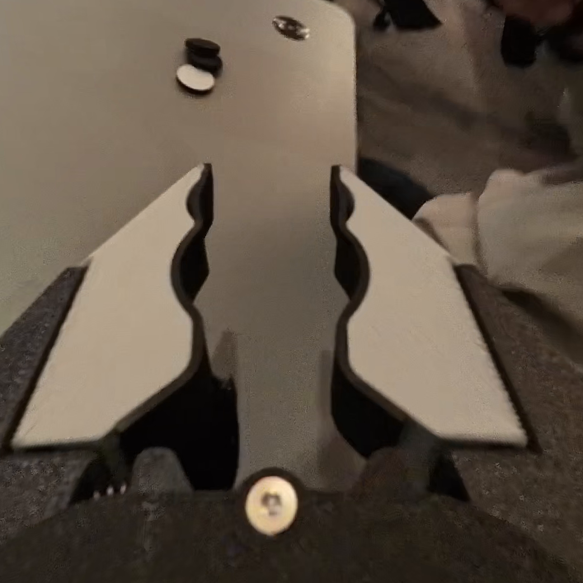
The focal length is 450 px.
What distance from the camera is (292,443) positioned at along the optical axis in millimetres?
213

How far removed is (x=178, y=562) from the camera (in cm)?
5.2

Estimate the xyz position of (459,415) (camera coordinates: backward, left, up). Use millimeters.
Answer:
(-70, -24, -17)

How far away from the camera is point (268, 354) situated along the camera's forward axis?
22.7cm

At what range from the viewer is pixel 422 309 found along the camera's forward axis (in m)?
0.085

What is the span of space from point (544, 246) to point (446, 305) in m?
0.226

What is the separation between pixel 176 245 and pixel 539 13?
257 mm

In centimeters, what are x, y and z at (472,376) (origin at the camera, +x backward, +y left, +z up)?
(-7.5, -2.8, -1.2)

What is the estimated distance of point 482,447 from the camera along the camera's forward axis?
6.8 centimetres

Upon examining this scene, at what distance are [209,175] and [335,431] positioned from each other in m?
0.141

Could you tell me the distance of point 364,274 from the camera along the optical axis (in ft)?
0.306

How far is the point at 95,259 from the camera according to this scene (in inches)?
3.65

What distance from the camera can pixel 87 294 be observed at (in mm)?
85

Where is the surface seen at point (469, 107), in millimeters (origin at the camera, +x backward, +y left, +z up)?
(-1737, -714, 747)

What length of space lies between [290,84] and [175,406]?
1.033ft

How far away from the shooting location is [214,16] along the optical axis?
335mm
